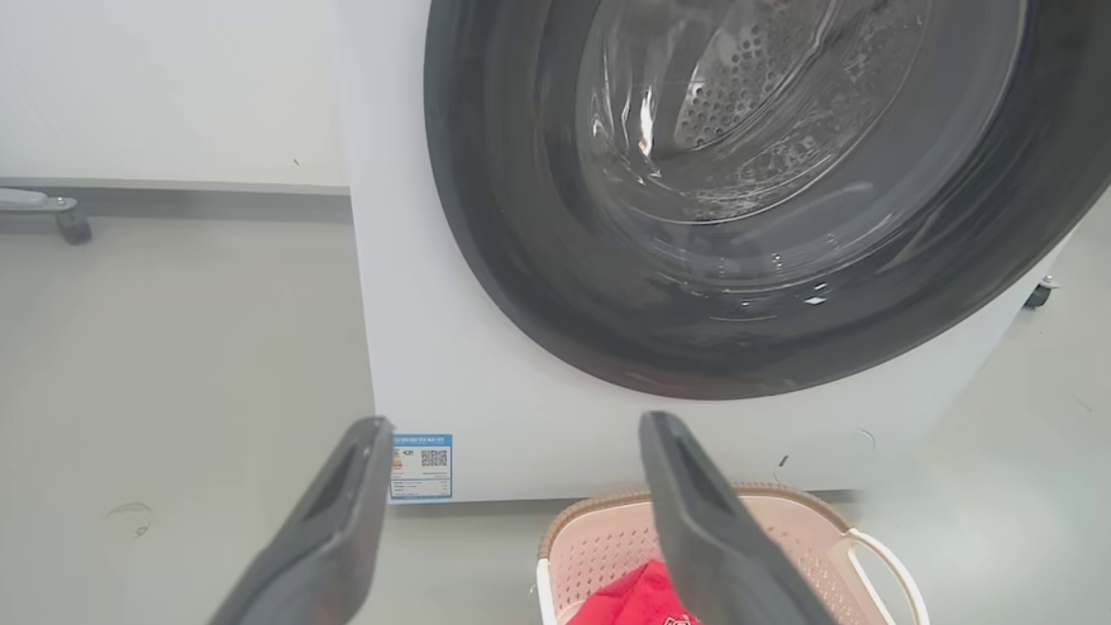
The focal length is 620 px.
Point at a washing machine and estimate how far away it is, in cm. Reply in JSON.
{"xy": [744, 129], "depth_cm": 45.3}
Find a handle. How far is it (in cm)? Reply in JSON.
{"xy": [862, 538], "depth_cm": 54.3}
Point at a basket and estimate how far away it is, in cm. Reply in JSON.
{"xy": [597, 544], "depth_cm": 59.1}
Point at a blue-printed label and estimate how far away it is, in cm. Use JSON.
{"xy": [423, 452], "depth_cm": 63.0}
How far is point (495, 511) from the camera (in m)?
0.725
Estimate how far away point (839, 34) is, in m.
0.406
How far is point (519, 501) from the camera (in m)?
0.735
